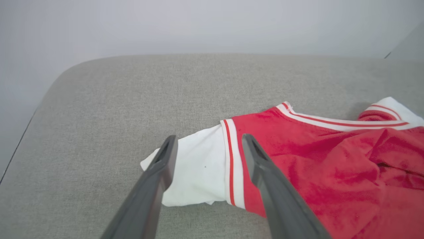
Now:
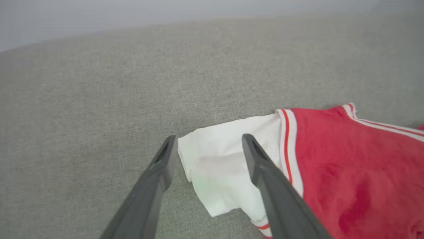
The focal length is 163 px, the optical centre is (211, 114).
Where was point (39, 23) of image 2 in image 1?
[120, 47]
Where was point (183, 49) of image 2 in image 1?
[225, 64]
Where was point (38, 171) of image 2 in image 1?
[124, 127]
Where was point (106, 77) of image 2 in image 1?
[174, 76]
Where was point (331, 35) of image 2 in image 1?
[339, 60]
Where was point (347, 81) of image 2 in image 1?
[354, 90]
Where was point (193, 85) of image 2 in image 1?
[233, 84]
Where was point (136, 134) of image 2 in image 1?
[194, 111]
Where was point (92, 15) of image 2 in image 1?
[158, 44]
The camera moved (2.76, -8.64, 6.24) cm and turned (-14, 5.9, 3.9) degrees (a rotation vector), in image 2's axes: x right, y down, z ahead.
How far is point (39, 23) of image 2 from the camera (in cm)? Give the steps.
Same point in image 1: (120, 47)
Lens distortion: too large to triangulate
Estimated depth ≈ 29.2 cm
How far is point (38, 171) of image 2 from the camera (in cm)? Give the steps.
Same point in image 1: (124, 127)
Lens distortion: too large to triangulate
Estimated depth ≈ 15.8 cm
